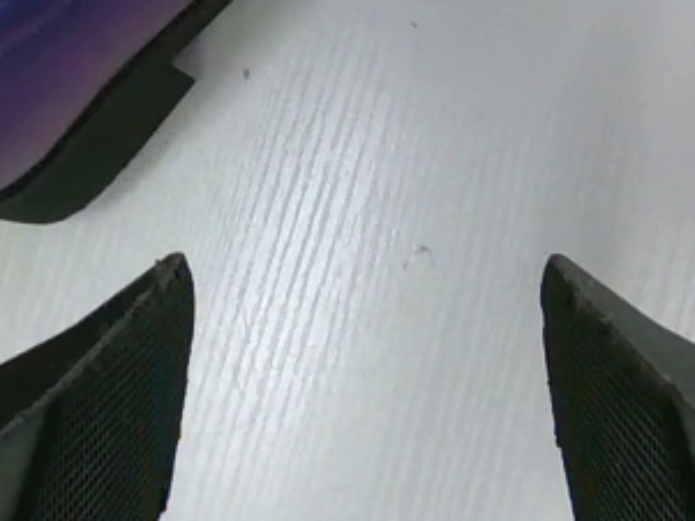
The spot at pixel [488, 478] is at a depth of 291 mm.
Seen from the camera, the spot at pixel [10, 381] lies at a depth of 97 mm.
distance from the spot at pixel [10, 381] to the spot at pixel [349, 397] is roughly 209 mm
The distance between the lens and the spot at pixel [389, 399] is 297 mm.
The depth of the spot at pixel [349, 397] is 300 mm.
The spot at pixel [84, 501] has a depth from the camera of 98 mm.
